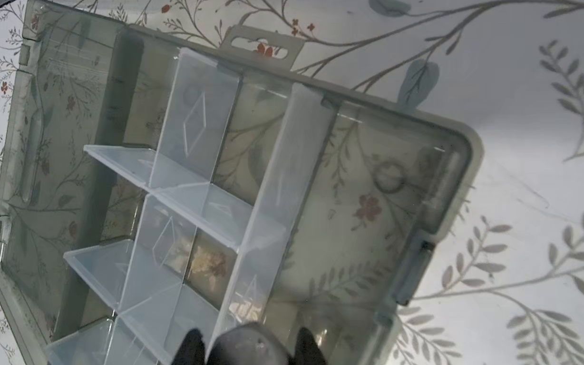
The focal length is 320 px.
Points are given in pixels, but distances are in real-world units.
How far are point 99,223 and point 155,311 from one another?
8.0cm

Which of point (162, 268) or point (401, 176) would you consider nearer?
point (401, 176)

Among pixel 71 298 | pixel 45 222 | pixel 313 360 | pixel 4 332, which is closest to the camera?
pixel 313 360

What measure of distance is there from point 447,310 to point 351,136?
0.091m

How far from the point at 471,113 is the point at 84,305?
287 mm

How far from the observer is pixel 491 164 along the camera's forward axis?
156 mm

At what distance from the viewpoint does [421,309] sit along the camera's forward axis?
17.1 cm

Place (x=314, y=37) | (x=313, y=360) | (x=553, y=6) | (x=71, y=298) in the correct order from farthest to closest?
1. (x=71, y=298)
2. (x=314, y=37)
3. (x=553, y=6)
4. (x=313, y=360)

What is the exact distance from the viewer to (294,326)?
19.7 centimetres

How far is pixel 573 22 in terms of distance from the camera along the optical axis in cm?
14.2

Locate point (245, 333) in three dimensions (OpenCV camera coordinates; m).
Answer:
(-0.013, 0.037, 0.087)

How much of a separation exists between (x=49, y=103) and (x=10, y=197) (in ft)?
0.411

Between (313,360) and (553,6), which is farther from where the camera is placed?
(553,6)

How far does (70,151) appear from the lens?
28.4 cm

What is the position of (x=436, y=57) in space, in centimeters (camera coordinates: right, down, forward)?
(6.8, -5.6, 16.1)

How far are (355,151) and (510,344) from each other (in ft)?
0.340

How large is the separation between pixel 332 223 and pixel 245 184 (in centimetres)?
6.0

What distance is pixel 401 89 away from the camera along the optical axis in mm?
168

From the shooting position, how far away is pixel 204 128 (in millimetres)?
184

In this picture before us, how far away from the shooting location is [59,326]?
0.225 m

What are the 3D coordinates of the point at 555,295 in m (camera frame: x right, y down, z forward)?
(0.107, 0.043, 0.151)

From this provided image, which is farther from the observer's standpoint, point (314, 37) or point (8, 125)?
point (8, 125)

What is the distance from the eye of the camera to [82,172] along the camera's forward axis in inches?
10.92
